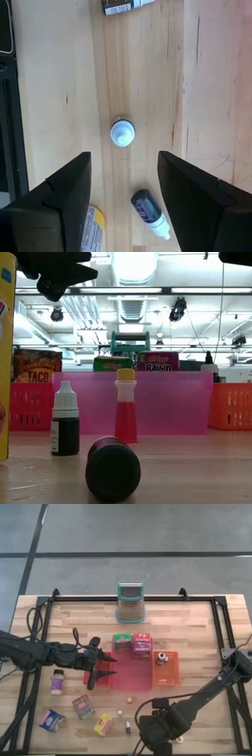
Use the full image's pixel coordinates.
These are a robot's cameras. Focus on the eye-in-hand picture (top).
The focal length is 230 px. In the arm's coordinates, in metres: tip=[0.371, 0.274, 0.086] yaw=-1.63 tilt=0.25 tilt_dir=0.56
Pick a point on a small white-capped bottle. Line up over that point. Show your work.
Small white-capped bottle: at (121, 133)
Spot straight below the gripper: (134, 138)
Offset right in the image ~ -0.009 m
Offset up in the image ~ 0.003 m
Image right, in the arm's axes = (cos(yaw), sin(yaw)) = (cos(-1.63), sin(-1.63)) = (-0.059, -0.998)
Image up, in the arm's axes = (-sin(yaw), cos(yaw)) = (0.998, -0.059)
Move = offset right * image right + offset up * image up = -0.009 * (-0.059, -0.998) + 0.003 * (0.998, -0.059) = (0.004, 0.009) m
Goal = tip + move = (0.371, 0.274) + (0.004, 0.009) = (0.375, 0.283) m
Distance to move = sqrt(0.004**2 + 0.009**2) = 0.010 m
Lined up before moving (within 0.02 m)? 0.010 < 0.02, so yes
